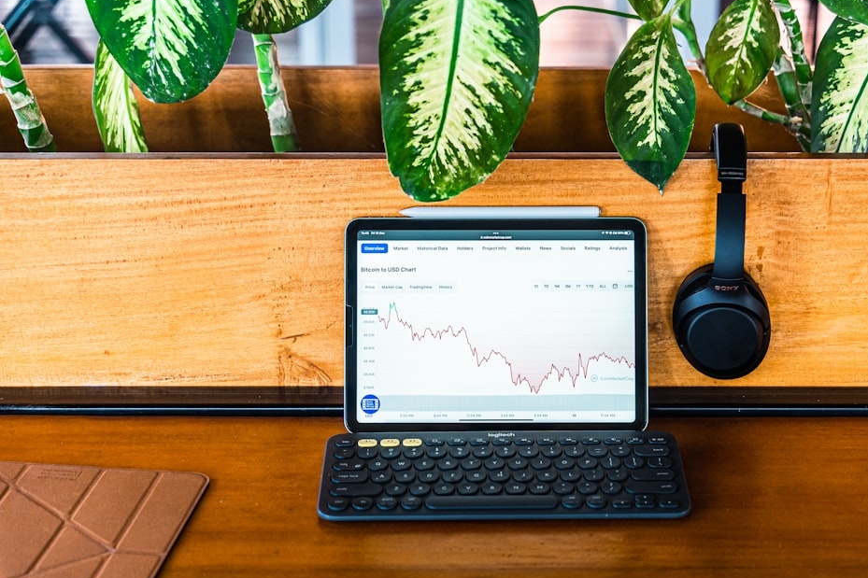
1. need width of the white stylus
0.8 centimeters
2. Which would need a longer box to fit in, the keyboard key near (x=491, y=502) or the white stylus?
The white stylus
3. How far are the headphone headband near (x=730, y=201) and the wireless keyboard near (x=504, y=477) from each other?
28.6 centimeters
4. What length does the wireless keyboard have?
27.9 centimeters
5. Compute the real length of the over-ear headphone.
20.7 centimeters
